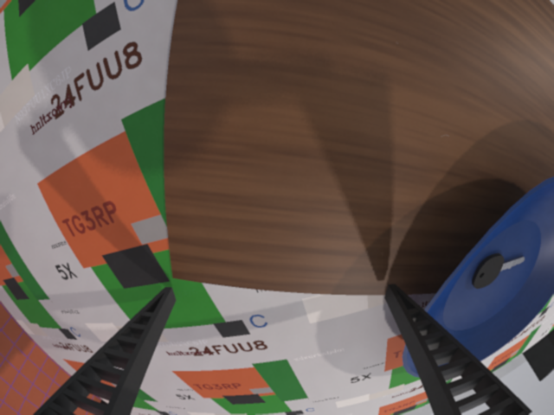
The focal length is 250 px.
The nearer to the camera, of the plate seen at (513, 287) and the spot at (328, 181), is the spot at (328, 181).
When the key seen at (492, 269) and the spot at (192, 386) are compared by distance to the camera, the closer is the key seen at (492, 269).
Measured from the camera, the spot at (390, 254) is 12 cm away.
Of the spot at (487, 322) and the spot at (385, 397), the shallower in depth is the spot at (487, 322).
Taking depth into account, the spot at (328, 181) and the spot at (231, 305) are 8 cm apart.
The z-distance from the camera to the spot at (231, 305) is 13 cm.
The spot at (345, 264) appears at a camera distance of 12 cm.
